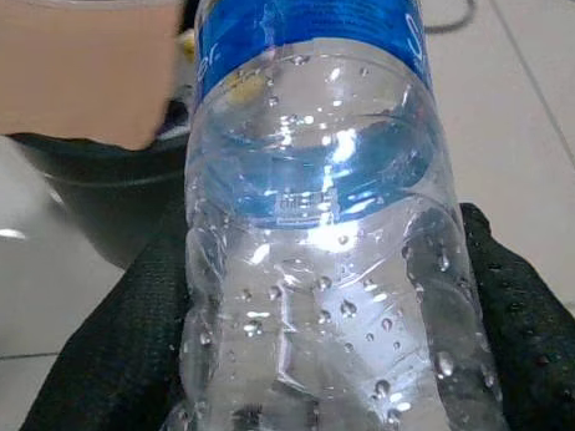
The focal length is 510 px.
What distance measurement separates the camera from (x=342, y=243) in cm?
6.9

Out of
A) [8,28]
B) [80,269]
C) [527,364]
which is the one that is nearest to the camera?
[527,364]

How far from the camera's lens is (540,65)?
30.75 inches

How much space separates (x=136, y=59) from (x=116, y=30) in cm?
3.7

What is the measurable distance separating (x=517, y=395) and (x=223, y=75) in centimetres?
6.5

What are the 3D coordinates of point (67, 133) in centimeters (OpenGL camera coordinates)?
(-14.0, 5.2, -31.7)

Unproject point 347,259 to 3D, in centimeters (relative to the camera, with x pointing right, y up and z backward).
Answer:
(0.8, -0.6, -6.8)

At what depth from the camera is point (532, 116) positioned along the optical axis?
0.728 metres

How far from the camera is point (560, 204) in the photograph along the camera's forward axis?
65.5 cm

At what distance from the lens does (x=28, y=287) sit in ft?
1.775

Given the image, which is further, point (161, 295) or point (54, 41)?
point (54, 41)

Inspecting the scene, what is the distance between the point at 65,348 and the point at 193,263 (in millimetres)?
19

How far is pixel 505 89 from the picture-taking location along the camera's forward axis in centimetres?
75.1

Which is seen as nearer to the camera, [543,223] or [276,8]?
[276,8]

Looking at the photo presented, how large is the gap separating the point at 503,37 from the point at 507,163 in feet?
0.839

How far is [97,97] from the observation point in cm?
33.4

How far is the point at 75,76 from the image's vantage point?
0.342 meters

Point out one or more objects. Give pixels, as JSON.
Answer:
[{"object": "bottle", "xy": [315, 207]}]
